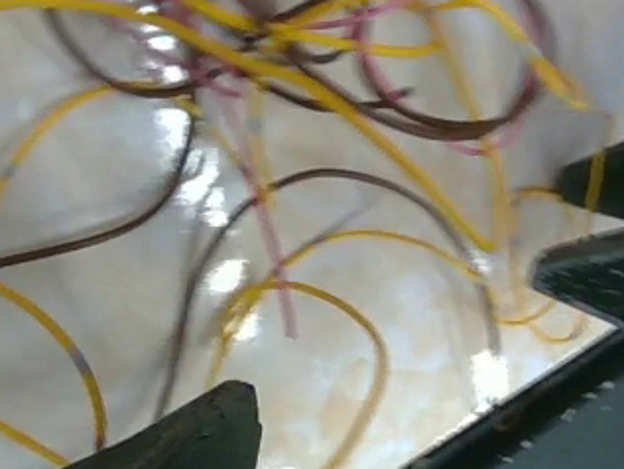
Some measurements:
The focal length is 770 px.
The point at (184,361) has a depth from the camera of 7.2 inches.
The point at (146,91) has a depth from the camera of 6.6 inches.
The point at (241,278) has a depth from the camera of 7.4 inches.
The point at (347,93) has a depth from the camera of 7.7 inches.
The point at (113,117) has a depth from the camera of 6.5 inches.
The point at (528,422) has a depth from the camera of 10.1 inches.
